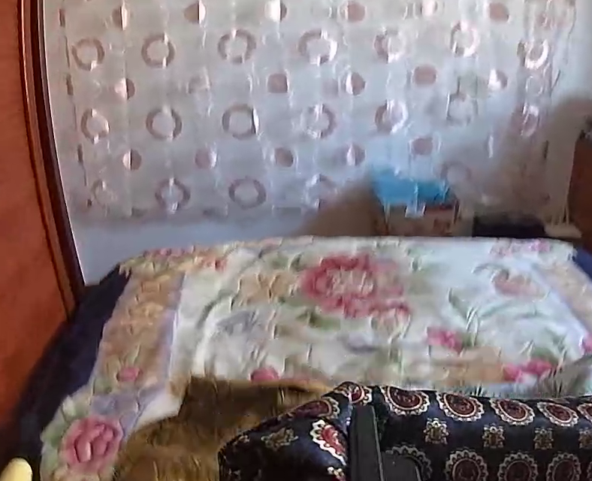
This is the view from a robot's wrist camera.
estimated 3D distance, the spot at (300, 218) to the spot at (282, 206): 0.3 feet
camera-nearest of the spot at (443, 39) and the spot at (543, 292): the spot at (543, 292)
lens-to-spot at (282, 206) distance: 6.5 feet
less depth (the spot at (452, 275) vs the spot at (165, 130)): the spot at (452, 275)
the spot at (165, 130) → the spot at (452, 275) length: 4.2 feet
